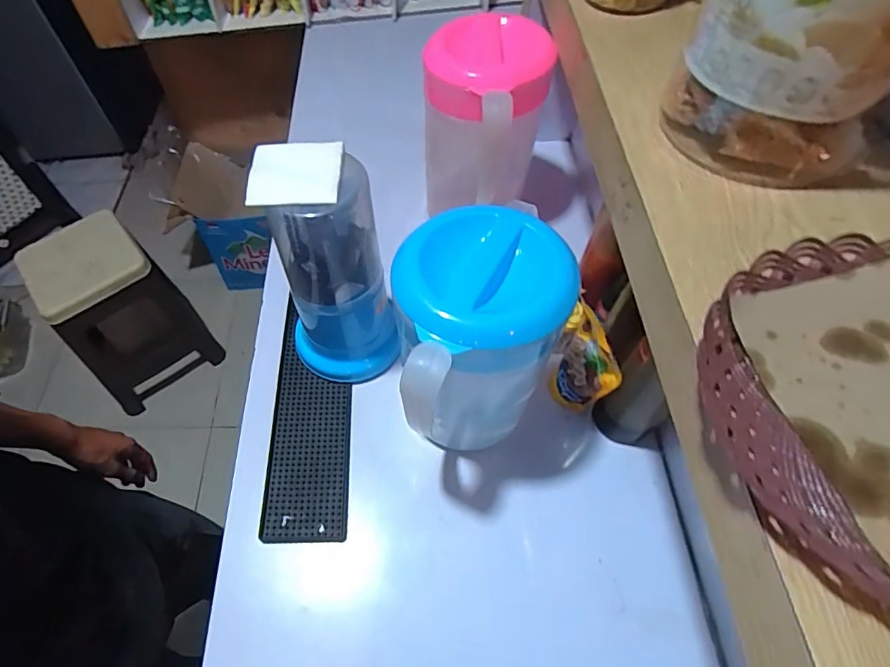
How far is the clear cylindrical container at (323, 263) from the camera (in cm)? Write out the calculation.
Edges: (298, 143), (344, 383)
Physical size ≈ 27.9 cm
Size in the image = √((344 − 298)² + (383 − 143)²) = 244 px
Focal length ≈ 490 px
Distance from the camera = focal length × physical size / size in the image = 490 × 27.9 / 244 = 56.0 cm
